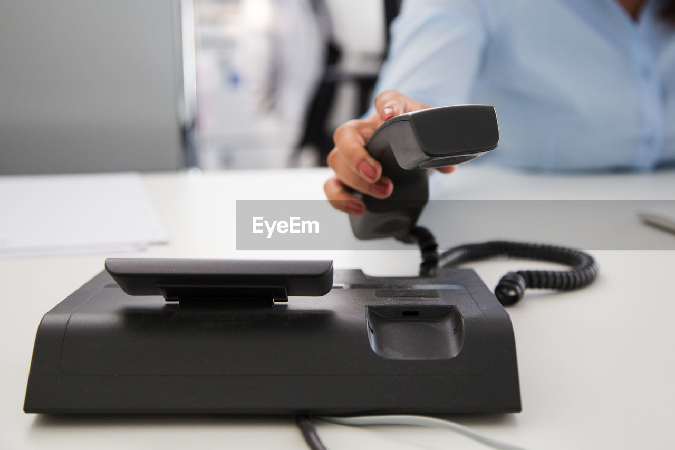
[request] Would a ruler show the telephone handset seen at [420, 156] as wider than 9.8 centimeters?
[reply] no
